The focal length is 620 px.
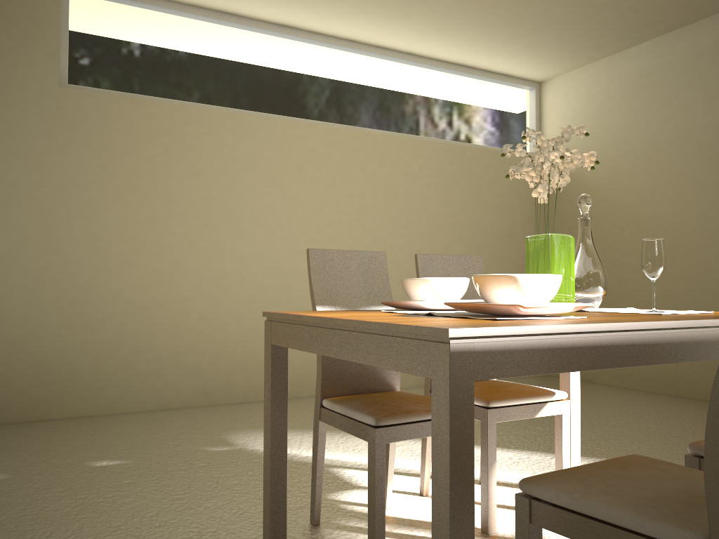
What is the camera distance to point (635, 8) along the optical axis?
472cm

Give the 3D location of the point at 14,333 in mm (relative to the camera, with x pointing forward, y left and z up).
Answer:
(3978, 2205, -406)

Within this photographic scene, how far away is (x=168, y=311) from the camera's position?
4.45m

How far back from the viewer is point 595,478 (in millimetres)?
1253

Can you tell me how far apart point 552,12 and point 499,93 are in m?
1.40

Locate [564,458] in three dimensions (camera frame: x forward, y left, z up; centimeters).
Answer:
(237, -78, -72)

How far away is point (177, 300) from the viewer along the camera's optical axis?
4.48 m

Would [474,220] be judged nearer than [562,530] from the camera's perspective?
No

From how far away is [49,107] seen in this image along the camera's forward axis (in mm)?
4110

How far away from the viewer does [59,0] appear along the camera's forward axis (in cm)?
416

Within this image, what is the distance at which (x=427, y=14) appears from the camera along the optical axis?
4.82 m

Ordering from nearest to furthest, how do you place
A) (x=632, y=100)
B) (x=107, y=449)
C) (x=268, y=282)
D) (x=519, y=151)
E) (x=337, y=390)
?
(x=519, y=151) → (x=337, y=390) → (x=107, y=449) → (x=268, y=282) → (x=632, y=100)

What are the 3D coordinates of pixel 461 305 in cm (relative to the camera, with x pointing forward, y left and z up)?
(163, -27, -9)

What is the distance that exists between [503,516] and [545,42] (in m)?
4.30

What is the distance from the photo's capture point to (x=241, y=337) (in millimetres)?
4701

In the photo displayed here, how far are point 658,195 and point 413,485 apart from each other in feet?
12.1

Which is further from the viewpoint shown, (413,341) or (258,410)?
(258,410)

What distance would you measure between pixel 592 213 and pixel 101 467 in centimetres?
466

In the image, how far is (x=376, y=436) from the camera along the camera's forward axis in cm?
190

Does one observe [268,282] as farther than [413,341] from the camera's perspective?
Yes

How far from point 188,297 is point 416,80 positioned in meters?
2.86

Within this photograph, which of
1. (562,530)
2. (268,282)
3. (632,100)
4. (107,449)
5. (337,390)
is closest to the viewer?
(562,530)

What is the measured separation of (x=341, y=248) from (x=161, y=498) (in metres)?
2.89
